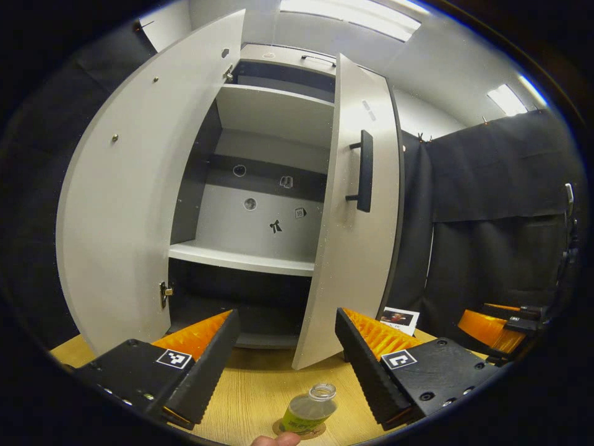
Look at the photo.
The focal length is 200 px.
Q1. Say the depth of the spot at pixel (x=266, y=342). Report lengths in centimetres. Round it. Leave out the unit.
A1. 35

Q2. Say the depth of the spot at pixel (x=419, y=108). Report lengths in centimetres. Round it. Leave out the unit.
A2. 109

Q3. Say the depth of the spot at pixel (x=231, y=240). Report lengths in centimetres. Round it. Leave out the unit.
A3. 60

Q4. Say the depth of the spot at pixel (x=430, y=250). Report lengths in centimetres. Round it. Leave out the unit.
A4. 104

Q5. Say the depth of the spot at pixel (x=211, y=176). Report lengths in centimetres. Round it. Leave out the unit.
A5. 57

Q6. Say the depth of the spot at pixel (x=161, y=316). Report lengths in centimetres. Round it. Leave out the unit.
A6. 26

